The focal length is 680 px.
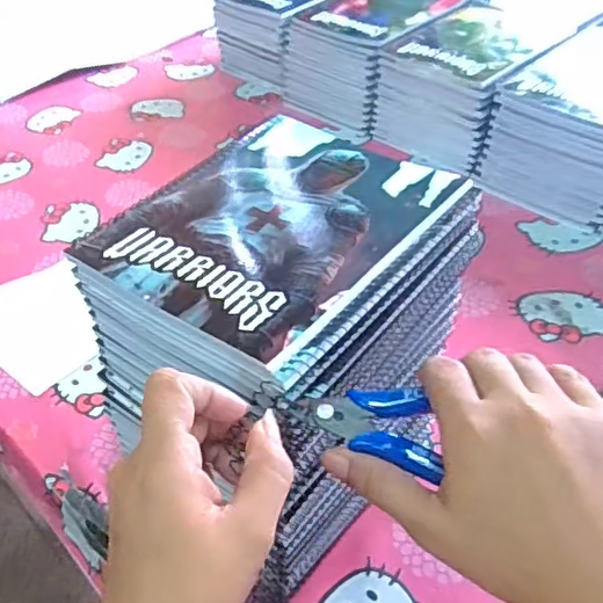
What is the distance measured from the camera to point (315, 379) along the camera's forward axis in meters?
0.33

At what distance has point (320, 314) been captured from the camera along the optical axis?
0.33 meters

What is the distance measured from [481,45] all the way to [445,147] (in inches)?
5.26

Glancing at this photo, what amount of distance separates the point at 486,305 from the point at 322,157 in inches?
11.94

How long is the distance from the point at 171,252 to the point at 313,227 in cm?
8.2

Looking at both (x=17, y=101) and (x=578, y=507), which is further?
(x=17, y=101)

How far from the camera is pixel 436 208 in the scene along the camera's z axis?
405 mm

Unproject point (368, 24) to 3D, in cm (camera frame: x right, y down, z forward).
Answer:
(8.4, -36.0, 92.8)

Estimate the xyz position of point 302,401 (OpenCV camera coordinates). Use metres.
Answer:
(0.000, 0.049, 0.325)

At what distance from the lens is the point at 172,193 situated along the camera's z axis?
0.42m

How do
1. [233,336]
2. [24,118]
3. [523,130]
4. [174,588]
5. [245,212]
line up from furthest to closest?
[24,118] > [523,130] > [245,212] > [233,336] > [174,588]

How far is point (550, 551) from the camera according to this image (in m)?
0.26

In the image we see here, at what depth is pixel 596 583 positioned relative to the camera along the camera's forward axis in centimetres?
25.0

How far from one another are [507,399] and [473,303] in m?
0.42

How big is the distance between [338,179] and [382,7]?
2.080 ft

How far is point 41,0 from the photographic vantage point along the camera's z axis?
1335mm

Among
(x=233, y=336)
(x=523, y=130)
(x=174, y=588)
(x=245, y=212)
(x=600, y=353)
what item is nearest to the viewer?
(x=174, y=588)

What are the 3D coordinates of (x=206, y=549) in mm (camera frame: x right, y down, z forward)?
(-36, 94, 248)

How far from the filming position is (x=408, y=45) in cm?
88.1

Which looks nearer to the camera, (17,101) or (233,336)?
(233,336)

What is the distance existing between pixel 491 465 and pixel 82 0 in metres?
1.35

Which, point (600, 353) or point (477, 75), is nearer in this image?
point (600, 353)

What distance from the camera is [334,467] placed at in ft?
1.01
